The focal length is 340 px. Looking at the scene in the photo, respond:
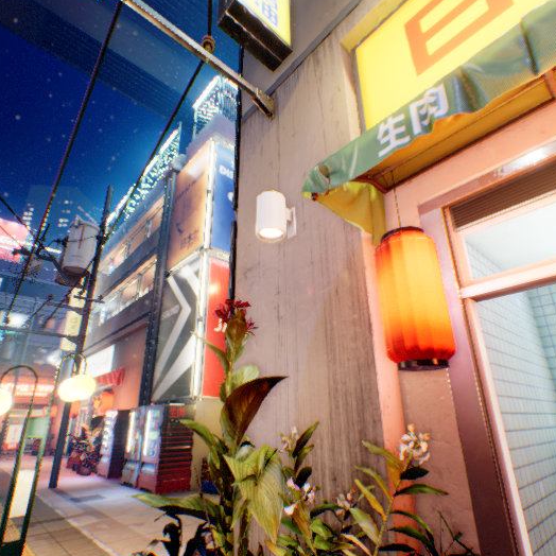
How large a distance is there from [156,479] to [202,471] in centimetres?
107

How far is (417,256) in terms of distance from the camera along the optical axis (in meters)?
2.31

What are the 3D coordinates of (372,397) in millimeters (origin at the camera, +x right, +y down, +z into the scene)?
(671, 847, 2351)

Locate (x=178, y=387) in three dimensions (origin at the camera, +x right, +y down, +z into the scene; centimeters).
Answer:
(-288, 322, 977)

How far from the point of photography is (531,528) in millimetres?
2446

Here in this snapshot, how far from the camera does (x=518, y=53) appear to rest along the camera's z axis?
1481 millimetres

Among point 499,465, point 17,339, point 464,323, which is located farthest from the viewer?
point 17,339

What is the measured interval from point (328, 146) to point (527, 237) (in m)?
2.18

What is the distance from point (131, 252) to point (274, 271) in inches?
765

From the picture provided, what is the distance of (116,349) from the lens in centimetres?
1658

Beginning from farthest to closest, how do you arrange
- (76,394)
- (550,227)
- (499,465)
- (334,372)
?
1. (76,394)
2. (550,227)
3. (334,372)
4. (499,465)

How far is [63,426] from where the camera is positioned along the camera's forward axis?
31.8 ft

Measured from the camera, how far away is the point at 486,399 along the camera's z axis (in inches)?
83.7

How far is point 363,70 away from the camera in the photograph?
11.6 feet

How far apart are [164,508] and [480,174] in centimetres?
335

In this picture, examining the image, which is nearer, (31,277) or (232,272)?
(232,272)

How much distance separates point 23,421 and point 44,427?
36.2 m

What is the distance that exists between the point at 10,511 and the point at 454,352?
4.46m

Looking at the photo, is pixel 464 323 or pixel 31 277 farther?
pixel 31 277

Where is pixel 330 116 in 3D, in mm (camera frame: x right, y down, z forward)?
(539, -1646, 3555)

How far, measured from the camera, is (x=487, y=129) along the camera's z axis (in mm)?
2490

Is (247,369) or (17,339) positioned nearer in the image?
(247,369)

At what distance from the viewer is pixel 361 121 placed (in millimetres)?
3367
